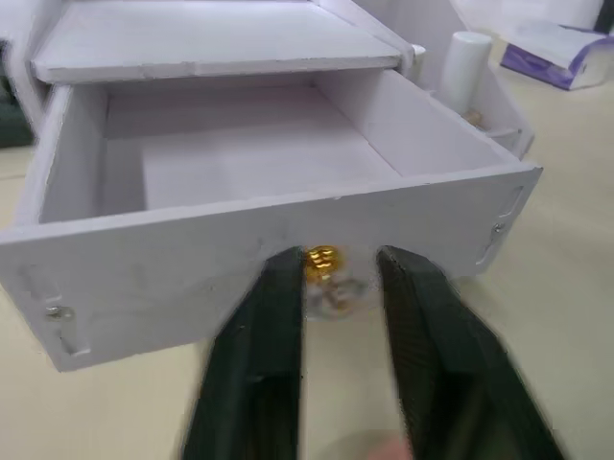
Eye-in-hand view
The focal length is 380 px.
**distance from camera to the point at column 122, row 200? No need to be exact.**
0.15 m

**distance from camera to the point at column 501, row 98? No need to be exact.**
0.26 m

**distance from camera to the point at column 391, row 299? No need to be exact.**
0.09 m

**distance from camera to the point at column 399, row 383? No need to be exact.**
0.08 m

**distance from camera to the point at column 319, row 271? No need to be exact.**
0.10 m

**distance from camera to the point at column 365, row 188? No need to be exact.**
0.10 m

